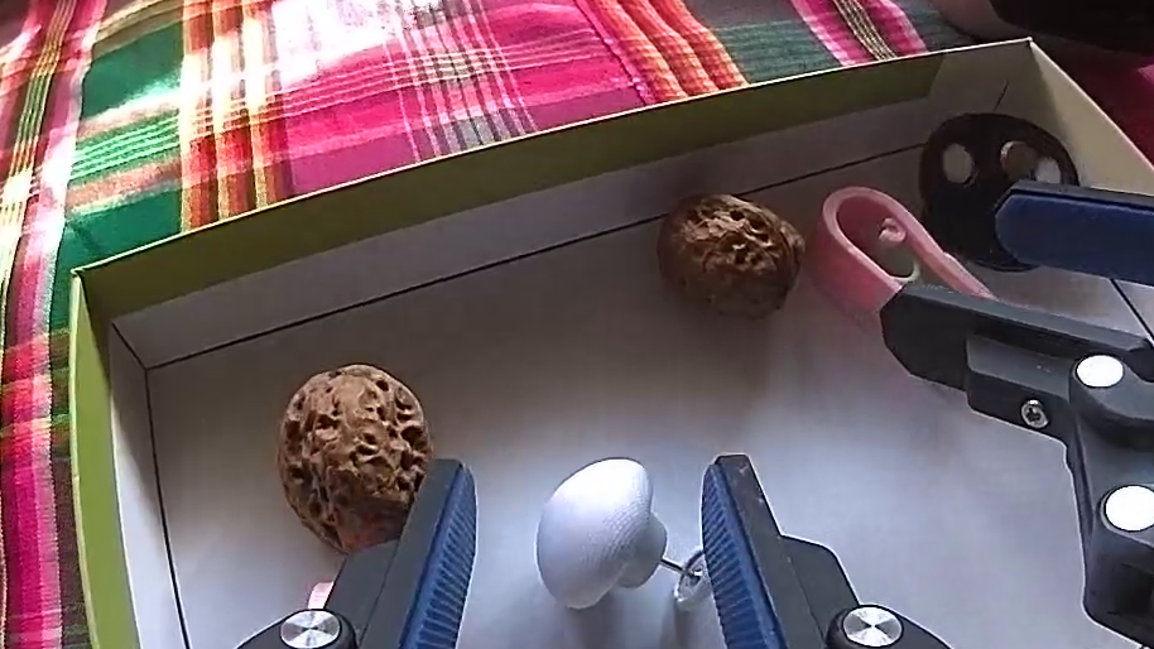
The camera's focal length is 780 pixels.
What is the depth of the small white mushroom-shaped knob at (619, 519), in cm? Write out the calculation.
Physical span ~ 2.1 cm
Opposite edges: (618, 458), (621, 590)
Span in the image = sqrt((621 - 618)**2 + (590 - 458)**2) = 132 px
Depth = focal length * physical span / span in the image = 780 * 2.1 / 132 = 12.4 cm
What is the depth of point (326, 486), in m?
0.118
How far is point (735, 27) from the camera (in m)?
0.235
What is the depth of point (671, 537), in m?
0.137
